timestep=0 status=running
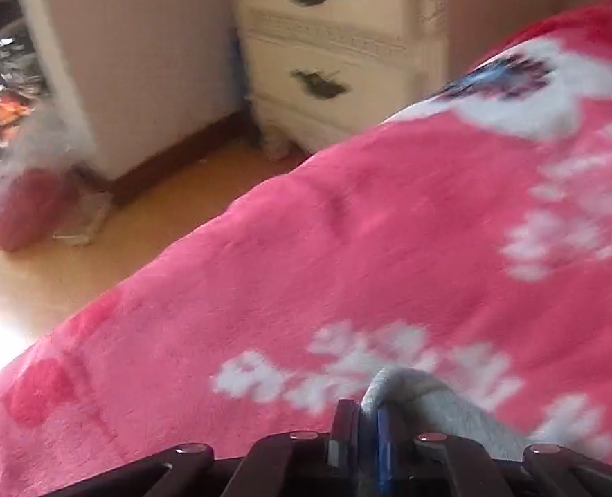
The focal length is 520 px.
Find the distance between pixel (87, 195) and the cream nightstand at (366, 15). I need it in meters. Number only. 0.905
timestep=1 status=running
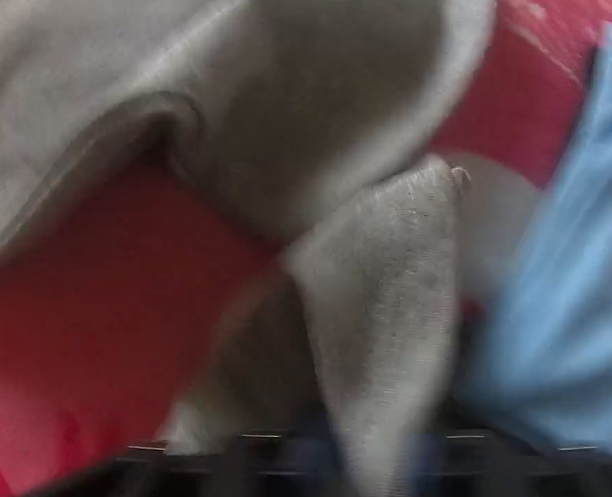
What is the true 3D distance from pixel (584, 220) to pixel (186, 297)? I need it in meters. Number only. 0.157
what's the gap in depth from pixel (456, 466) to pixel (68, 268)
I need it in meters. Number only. 0.090
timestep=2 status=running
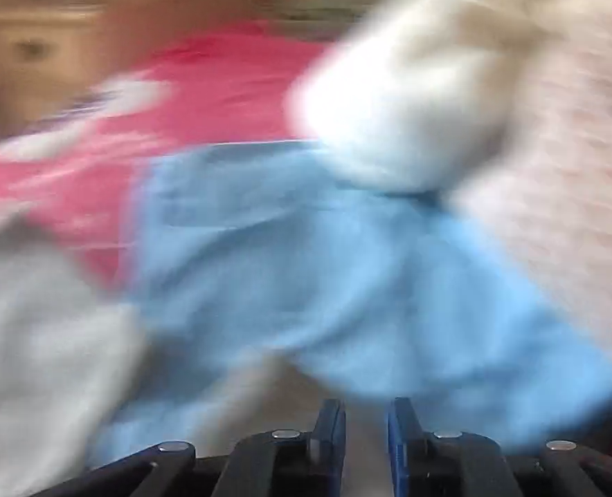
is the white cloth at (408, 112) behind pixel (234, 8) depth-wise no
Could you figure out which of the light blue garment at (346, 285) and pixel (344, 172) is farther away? pixel (344, 172)
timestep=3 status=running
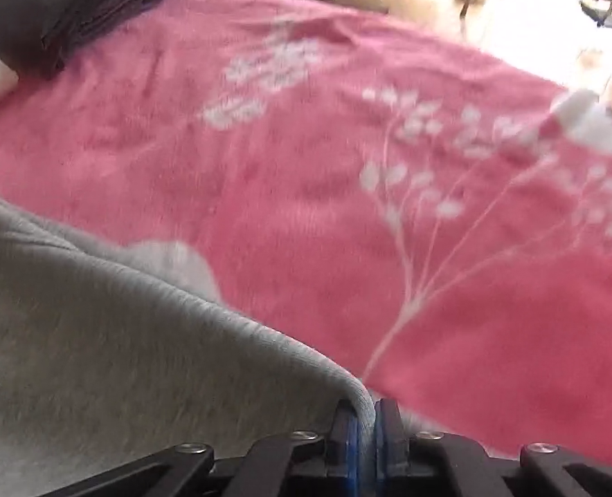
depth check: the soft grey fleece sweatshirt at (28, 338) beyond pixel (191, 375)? yes
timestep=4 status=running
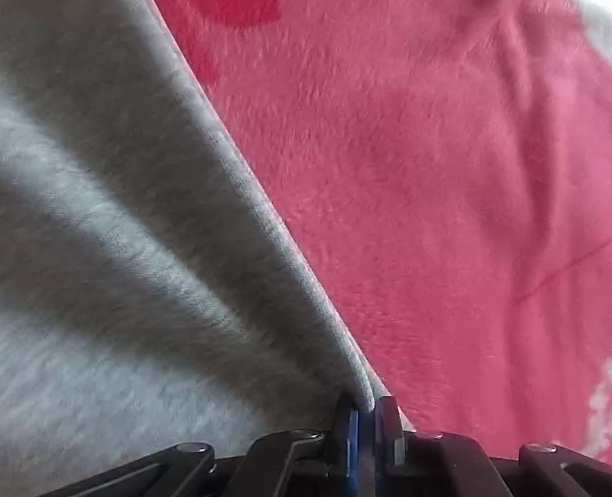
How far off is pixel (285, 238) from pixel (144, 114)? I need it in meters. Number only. 0.045
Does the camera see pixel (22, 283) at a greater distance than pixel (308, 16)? no
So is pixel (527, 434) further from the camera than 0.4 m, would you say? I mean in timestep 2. no
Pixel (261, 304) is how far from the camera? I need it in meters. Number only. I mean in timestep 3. 0.246
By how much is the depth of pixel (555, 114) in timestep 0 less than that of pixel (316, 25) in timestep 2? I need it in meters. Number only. 0.292
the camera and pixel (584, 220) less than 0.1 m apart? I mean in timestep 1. no
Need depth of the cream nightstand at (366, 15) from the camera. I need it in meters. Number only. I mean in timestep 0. 0.733
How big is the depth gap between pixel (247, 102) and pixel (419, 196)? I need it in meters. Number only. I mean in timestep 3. 0.066
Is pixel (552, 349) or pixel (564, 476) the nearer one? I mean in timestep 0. pixel (564, 476)
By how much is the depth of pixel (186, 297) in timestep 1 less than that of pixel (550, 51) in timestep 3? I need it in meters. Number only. 1.369
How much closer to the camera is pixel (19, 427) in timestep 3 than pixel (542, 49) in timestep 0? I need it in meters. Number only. 0.274
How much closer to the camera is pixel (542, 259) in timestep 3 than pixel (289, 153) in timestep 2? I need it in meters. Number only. 0.129
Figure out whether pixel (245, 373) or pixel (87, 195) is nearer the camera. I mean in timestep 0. pixel (245, 373)
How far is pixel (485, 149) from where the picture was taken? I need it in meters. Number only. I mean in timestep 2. 0.266
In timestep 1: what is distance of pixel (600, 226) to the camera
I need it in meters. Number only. 0.189
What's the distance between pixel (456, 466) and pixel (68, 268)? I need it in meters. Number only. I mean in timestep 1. 0.146
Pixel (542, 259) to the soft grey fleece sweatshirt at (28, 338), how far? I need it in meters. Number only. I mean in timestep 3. 0.258
